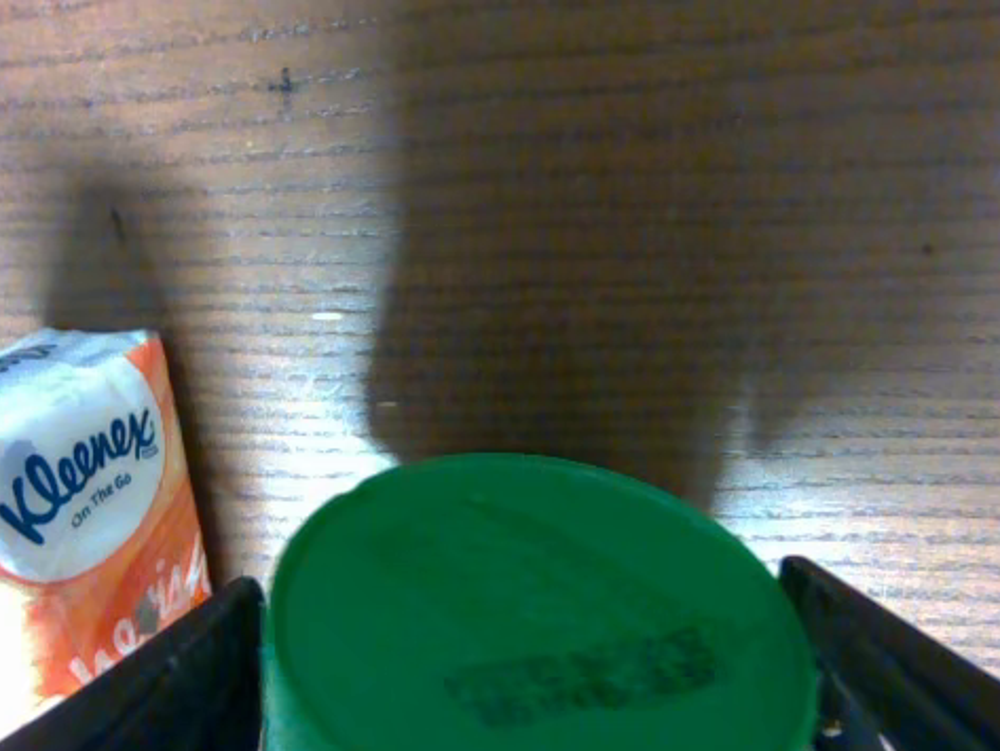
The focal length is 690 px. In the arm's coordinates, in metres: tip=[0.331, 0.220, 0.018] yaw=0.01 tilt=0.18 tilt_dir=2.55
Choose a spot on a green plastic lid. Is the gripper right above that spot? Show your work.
Green plastic lid: at (523, 614)
Going straight down, the gripper lands at: (529, 522)
Error right in the picture ~ 0.005 m
Error up in the picture ~ 0.016 m (as if seen from straight overhead; perspective puts the point's pixel below the landing spot)
Picture right, in the arm's axes = (cos(yaw), sin(yaw)) = (cos(0.01), sin(0.01)) = (1.000, 0.010)
Picture up, in the arm's axes = (-sin(yaw), cos(yaw)) = (-0.010, 1.000)
Move = error right * picture right + error up * picture up = 0.005 * (1.000, 0.010) + 0.016 * (-0.010, 1.000) = (0.005, 0.016) m
New position = tip + move = (0.331, 0.220) + (0.005, 0.016) = (0.336, 0.236) m
Distance to move = sqrt(0.005**2 + 0.016**2) = 0.017 m
Lined up (within 0.02 m)? 0.017 < 0.02, so yes
